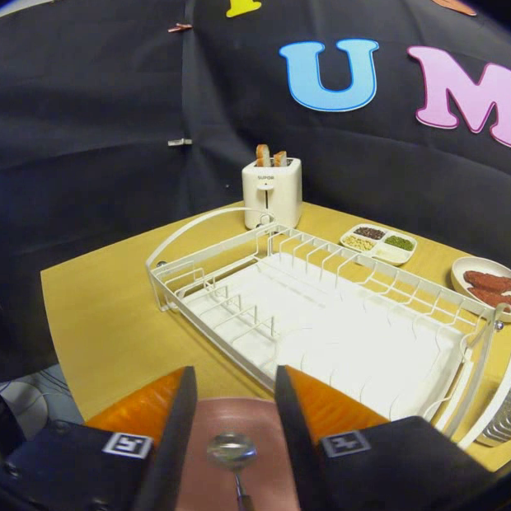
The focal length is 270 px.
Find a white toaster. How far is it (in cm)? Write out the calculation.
Pixel: (272, 189)
Endpoints: (243, 194), (302, 192)
Size in pixels = √((302 - 243)² + (194 - 192)²) = 59 px
Physical size ≈ 12.6 cm
Distance from the camera = focal length × physical size / size in pixels = 270 × 12.6 / 59 = 57.7 cm
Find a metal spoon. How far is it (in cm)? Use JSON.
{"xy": [233, 451], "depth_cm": 17.7}
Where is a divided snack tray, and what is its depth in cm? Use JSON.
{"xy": [377, 242], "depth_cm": 52.2}
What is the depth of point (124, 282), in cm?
46.8
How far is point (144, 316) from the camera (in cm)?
38.1
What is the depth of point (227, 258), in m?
0.503
